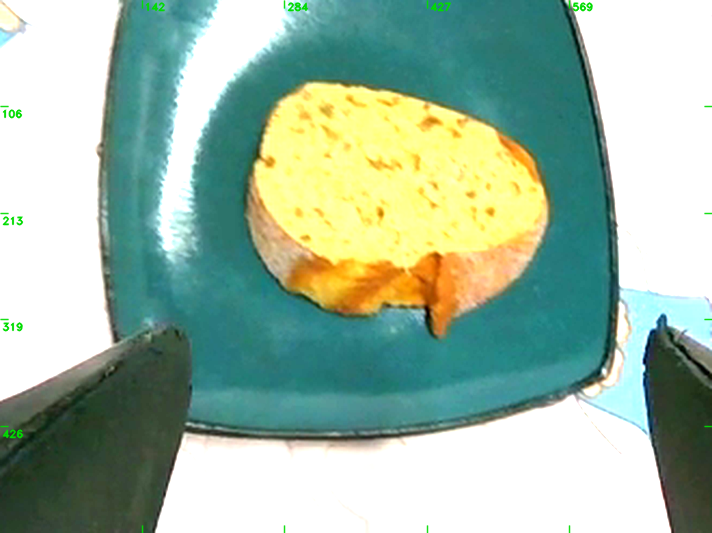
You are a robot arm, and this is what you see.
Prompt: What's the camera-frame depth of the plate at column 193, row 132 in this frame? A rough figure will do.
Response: Approx. 31 centimeters

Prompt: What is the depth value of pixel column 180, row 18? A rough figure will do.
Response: Approx. 32 centimeters

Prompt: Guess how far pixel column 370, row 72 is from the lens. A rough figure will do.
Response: Approx. 32 centimeters

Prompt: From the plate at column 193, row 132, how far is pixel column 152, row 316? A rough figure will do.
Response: Approx. 7 centimeters

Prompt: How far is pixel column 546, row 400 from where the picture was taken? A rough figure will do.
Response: Approx. 30 centimeters

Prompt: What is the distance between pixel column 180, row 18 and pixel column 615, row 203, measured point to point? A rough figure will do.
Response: Approx. 18 centimeters

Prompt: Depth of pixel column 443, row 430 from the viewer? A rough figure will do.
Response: Approx. 30 centimeters

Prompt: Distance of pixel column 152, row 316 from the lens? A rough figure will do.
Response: Approx. 30 centimeters

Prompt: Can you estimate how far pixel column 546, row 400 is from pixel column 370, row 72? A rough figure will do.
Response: Approx. 14 centimeters

